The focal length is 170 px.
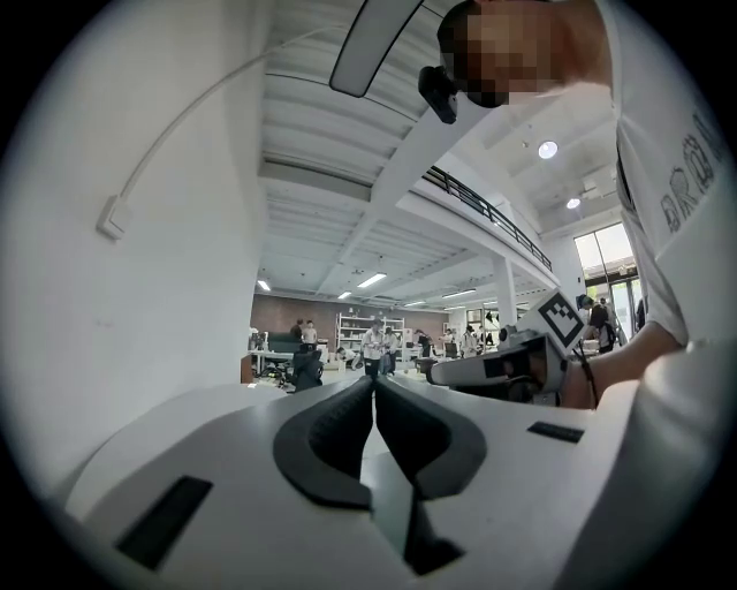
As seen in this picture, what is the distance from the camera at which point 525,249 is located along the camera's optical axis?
111.35 inches

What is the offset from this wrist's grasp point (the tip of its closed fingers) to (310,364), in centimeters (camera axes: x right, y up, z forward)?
(-54.9, -62.6, 141.5)

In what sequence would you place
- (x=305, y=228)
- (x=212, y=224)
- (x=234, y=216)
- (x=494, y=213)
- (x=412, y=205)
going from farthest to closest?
(x=494, y=213) → (x=305, y=228) → (x=412, y=205) → (x=234, y=216) → (x=212, y=224)

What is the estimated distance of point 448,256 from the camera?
3201 mm

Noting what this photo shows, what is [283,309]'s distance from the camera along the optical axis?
465.8 cm

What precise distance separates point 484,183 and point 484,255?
9.965 ft

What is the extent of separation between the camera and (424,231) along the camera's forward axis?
78.78 inches

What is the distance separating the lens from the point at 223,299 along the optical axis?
3.507ft

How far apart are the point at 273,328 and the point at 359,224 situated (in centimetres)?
389.0

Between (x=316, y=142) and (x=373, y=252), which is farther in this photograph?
(x=373, y=252)

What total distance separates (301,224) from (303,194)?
0.674 metres

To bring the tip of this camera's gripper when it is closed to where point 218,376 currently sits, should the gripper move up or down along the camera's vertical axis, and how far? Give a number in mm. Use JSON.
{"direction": "down", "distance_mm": 550}

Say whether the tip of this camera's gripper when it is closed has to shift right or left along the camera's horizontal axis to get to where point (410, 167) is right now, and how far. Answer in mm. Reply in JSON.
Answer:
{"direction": "right", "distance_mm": 331}

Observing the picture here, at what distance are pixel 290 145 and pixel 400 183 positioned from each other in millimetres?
1009

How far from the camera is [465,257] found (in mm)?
2902

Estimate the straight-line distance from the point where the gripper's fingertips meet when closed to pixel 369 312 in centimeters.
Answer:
484.3

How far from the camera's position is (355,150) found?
124.3 centimetres

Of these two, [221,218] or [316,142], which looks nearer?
[221,218]

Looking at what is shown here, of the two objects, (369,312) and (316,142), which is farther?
(369,312)

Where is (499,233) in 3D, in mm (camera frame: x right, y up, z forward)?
(2107, 954, 2330)

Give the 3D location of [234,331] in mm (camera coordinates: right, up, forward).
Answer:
(-1212, -352, 1337)

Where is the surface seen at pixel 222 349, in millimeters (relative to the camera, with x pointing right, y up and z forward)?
(-1104, -436, 1066)

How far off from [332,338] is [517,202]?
23.677 feet

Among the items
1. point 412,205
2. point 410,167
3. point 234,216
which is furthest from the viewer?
point 412,205

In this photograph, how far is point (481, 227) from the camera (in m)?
2.223

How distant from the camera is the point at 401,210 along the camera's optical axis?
5.505ft

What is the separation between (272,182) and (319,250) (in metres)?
1.940
